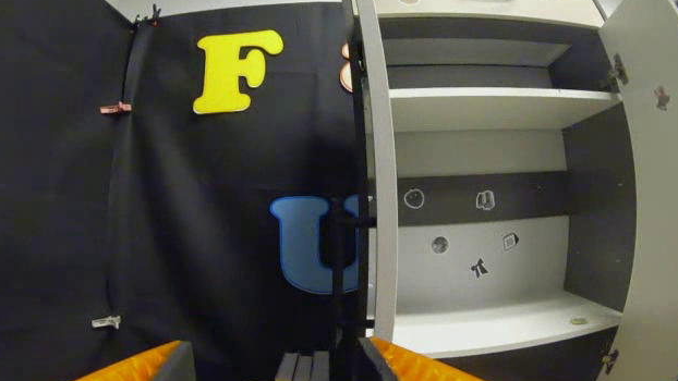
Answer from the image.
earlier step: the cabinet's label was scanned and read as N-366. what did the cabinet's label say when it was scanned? the label read N-366.
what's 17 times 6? it's 102
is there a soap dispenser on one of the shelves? no, there isn't one
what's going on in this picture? a gripper with orange fingers is facing a black cloth with big colored letters on it, next to an open white cabinet with small stickers inside.
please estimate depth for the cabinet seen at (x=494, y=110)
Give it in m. 0.603
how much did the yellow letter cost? i can't tell its price from the photo.
